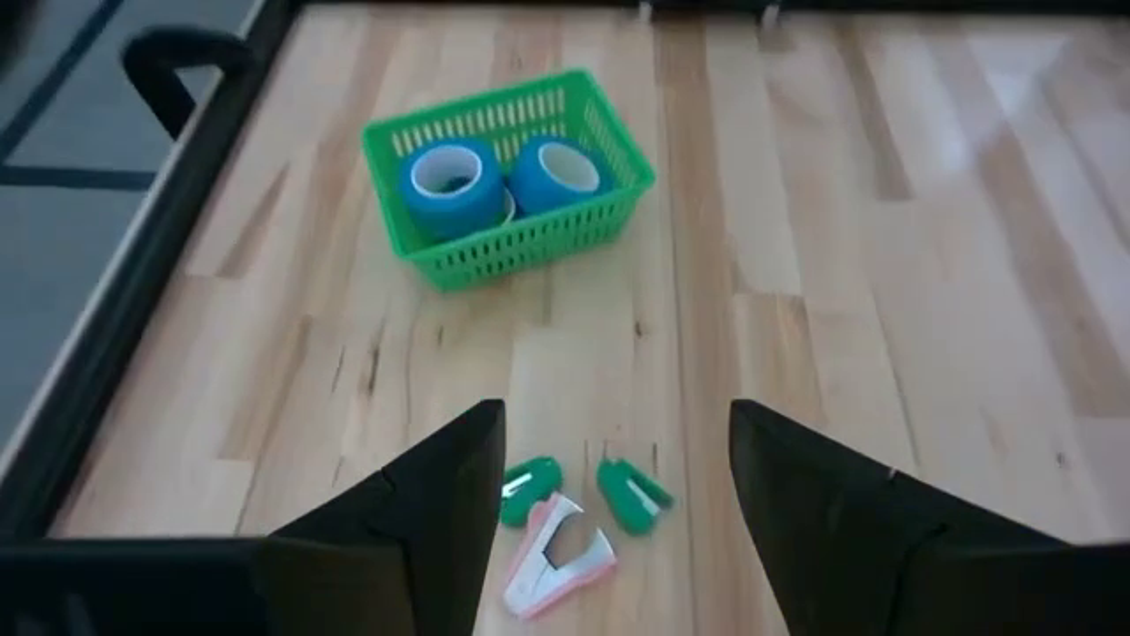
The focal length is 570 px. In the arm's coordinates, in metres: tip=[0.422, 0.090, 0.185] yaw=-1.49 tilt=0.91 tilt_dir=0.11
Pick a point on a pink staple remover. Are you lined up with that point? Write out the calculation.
Pink staple remover: at (534, 580)
Spot straight below the gripper: (607, 579)
Offset right in the picture ≈ -0.034 m
Offset up in the picture ≈ -0.001 m
Picture right, in the arm's axes = (cos(yaw), sin(yaw)) = (cos(-1.49), sin(-1.49)) = (0.081, -0.997)
Picture up, in the arm's axes = (-sin(yaw), cos(yaw)) = (0.997, 0.081)
Move = offset right × picture right + offset up × picture up = -0.034 × (0.081, -0.997) + (-0.001) × (0.997, 0.081) = (-0.004, 0.034) m
Goal = tip + move = (0.422, 0.090) + (-0.004, 0.034) = (0.418, 0.124) m
Distance to move = √((-0.004)² + 0.034²) = 0.034 m
Lined up (within 0.02 m)? 0.034 ≥ 0.02, so no
